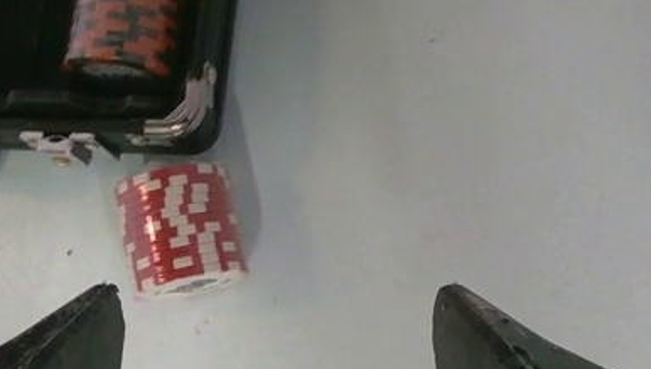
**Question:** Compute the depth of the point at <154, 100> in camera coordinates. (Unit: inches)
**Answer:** Roughly 9.3 in from the viewpoint.

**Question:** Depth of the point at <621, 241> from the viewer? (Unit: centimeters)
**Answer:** Estimated at 24.0 cm.

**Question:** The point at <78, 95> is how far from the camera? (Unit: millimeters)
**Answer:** Roughly 240 mm.

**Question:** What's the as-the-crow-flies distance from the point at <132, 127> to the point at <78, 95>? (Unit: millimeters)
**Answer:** Straight line: 23 mm.

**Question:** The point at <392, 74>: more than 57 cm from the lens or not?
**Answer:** no

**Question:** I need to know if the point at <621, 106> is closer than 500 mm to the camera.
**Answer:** yes

